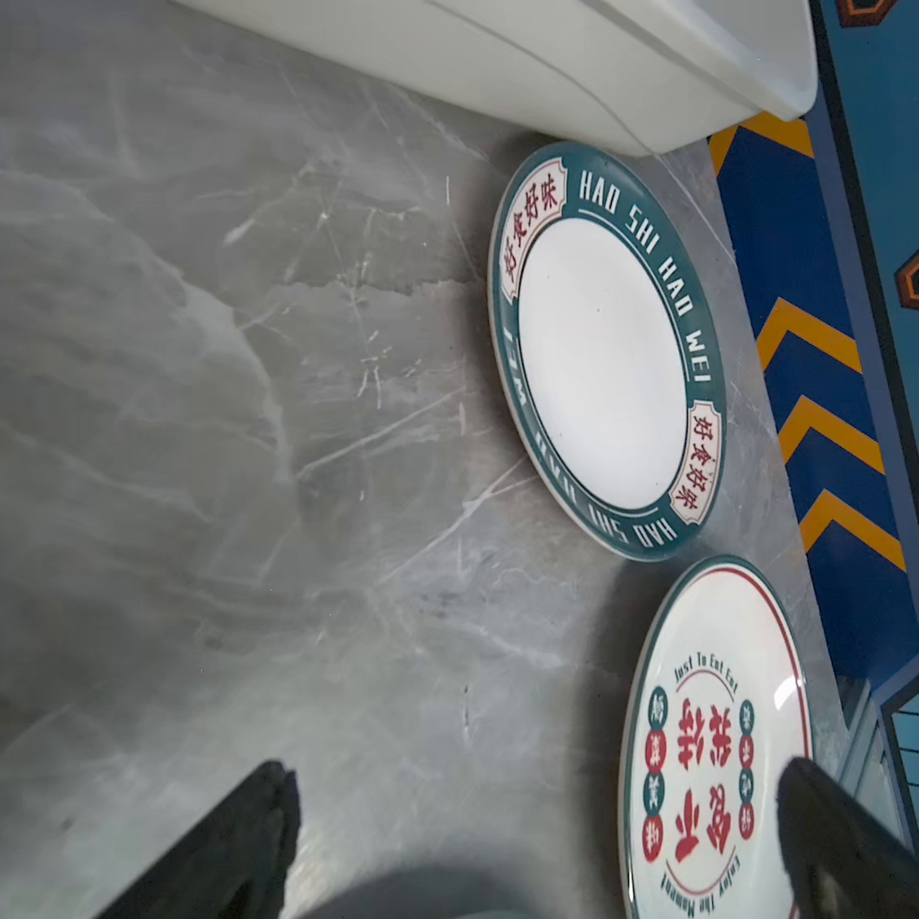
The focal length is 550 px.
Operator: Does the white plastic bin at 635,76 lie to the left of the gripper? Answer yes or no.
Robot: no
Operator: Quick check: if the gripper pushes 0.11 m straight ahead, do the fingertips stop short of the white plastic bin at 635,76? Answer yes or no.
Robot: yes
